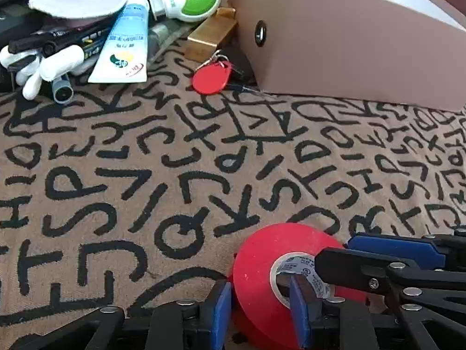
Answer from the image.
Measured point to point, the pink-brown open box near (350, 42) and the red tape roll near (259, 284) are 0.242 meters apart.
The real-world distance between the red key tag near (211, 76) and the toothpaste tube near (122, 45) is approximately 0.085 meters.
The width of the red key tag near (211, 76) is 0.035 meters.
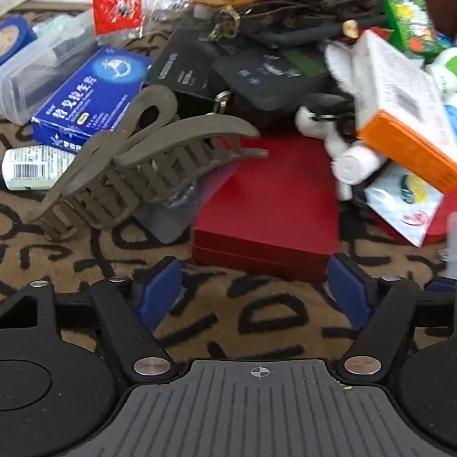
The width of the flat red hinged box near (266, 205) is 0.065 meters.
